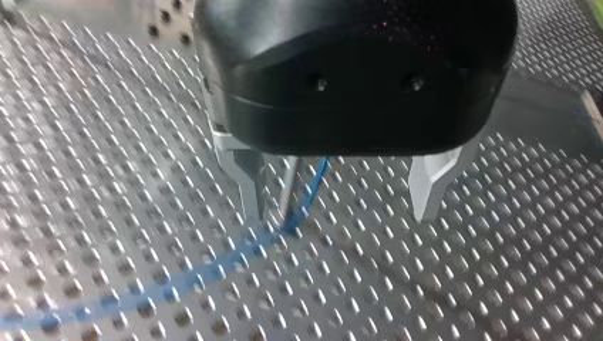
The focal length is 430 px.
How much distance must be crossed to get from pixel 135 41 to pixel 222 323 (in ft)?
0.91

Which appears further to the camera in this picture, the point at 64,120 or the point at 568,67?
the point at 568,67

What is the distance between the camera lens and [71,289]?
23.0 cm

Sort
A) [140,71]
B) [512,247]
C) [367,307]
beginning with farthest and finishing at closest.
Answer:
[140,71] → [512,247] → [367,307]

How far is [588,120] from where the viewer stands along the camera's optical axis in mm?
440

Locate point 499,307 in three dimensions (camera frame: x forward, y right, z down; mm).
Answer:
(269, 121, 79)

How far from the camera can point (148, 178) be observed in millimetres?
288

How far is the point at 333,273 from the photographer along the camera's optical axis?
26.4 cm

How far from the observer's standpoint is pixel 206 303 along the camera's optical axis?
23.8 cm

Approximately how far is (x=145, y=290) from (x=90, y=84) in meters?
0.19

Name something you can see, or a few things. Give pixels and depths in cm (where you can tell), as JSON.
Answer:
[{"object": "blue cable", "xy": [215, 264]}, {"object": "thin post", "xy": [290, 189], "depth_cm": 26.2}]

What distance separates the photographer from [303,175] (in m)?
0.32

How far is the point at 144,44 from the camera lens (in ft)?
1.28

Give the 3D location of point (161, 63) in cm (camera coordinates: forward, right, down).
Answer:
(37.5, -12.4, -10.1)

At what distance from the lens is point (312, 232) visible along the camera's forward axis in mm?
282

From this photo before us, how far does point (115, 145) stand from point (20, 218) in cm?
7.6

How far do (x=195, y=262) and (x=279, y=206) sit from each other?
61 millimetres

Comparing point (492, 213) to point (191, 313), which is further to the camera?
point (492, 213)
